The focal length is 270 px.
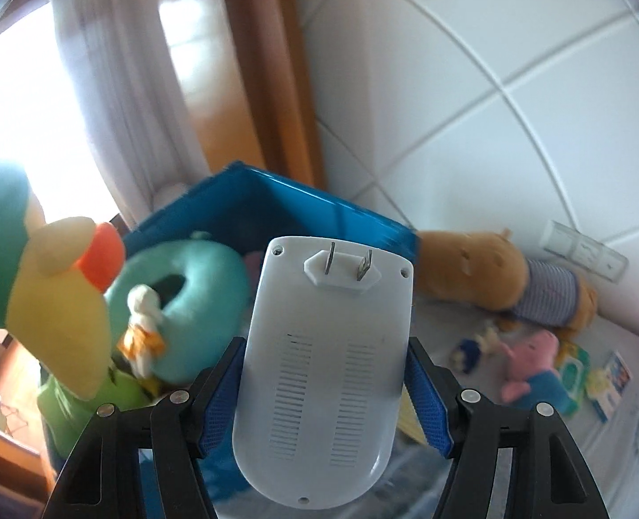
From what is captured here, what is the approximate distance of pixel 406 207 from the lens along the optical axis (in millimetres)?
706

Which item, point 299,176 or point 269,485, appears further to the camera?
point 299,176

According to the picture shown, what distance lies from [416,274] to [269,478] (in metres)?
0.521

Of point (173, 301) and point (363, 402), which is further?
point (173, 301)

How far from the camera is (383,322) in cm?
10.7

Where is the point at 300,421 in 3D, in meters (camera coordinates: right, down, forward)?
(-0.008, 0.061, 0.090)

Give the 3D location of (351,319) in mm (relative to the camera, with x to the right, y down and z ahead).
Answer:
(12, 24, 106)

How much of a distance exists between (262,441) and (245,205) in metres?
0.521

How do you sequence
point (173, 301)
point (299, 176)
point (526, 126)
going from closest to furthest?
point (173, 301)
point (526, 126)
point (299, 176)

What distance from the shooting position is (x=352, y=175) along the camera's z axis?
0.743 meters

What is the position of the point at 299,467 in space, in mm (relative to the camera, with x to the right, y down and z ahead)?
(-8, 80, 83)

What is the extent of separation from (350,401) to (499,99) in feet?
1.918

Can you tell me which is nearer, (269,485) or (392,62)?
(269,485)

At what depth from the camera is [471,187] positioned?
0.554m

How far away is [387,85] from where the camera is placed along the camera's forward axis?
50.6 cm

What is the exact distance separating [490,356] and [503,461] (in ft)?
0.717

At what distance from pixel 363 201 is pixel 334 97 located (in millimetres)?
314

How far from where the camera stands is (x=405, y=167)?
630 mm

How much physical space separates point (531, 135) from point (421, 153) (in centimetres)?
26.9

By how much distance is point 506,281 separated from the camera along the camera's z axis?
0.433 meters

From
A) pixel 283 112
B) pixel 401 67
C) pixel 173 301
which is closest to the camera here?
pixel 173 301

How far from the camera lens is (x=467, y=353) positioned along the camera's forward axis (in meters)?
0.437

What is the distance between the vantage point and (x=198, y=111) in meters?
0.703
